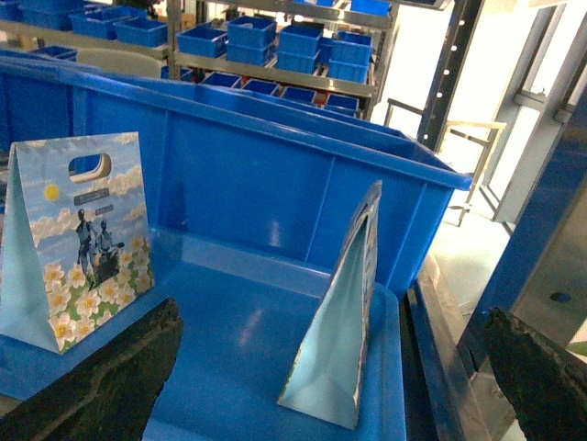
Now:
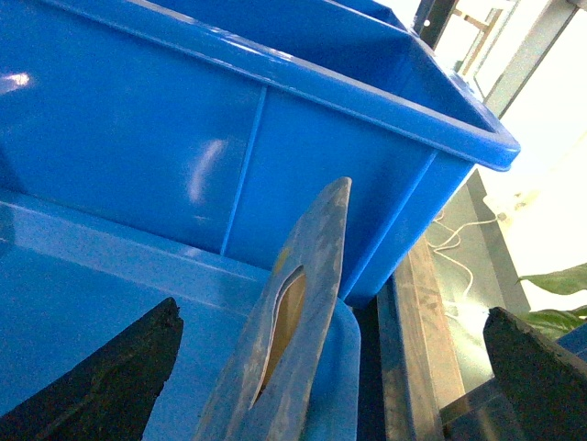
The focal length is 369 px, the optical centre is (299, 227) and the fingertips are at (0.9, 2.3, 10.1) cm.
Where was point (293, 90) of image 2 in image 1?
[349, 156]
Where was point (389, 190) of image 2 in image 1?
[404, 212]
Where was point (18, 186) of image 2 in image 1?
[186, 226]
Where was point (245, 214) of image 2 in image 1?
[320, 237]
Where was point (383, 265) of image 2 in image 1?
[408, 264]
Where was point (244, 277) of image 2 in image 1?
[321, 272]
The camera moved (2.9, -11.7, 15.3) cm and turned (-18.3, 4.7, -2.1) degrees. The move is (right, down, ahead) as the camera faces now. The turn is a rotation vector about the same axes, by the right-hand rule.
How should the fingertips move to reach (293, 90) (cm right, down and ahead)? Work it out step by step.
In image 1: (349, 156)
Lens distortion: small
Corrected for the turn = (349, 156) rotated by (18.3, -4.7, 2.1) degrees = (328, 24)
Disparity in y = 24 − 90 = -66 px
Pixels from centre = 24 − 227 = -203 px
Depth = (focal length × move down − pixels from centre × move ahead) ÷ disparity = (369 × (-11.7) − (-203) × 15.3) ÷ (-66) = (-4317.3 − (-3105.9)) ÷ (-66) = -1211.4 ÷ (-66) = 18.4 cm
Right of the camera = (x − centre x) × depth ÷ focal length = (293 − 299) × 18.4 ÷ 369 = -0.3 cm
Down from the camera = (y − centre y) × depth ÷ focal length = (90 − 227) × 18.4 ÷ 369 = -6.8 cm
From the fingertips = (right, down, depth) − fingertips = (-0.3, -6.8, 18.4) − (0.9, 2.3, 10.1) = (-1.2, -9.1, 8.3) cm
Would closing now pinch that exact spot? no
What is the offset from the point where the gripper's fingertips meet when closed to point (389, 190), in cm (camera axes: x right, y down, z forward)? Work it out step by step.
In image 1: (404, 212)
Lens distortion: small
Corrected for the turn = (404, 212) rotated by (18.3, -4.7, 2.1) degrees = (380, 93)
Disparity in y = 93 − 190 = -97 px
Pixels from centre = 93 − 227 = -134 px
Depth = (focal length × move down − pixels from centre × move ahead) ÷ disparity = (369 × (-11.7) − (-134) × 15.3) ÷ (-97) = (-4317.3 − (-2050.2)) ÷ (-97) = -2267.1 ÷ (-97) = 23.4 cm
Right of the camera = (x − centre x) × depth ÷ focal length = (389 − 299) × 23.4 ÷ 369 = 5.7 cm
Down from the camera = (y − centre y) × depth ÷ focal length = (190 − 227) × 23.4 ÷ 369 = -2.3 cm
From the fingertips = (right, down, depth) − fingertips = (5.7, -2.3, 23.4) − (0.9, 2.3, 10.1) = (4.8, -4.6, 13.3) cm
Would closing now pinch that exact spot? no
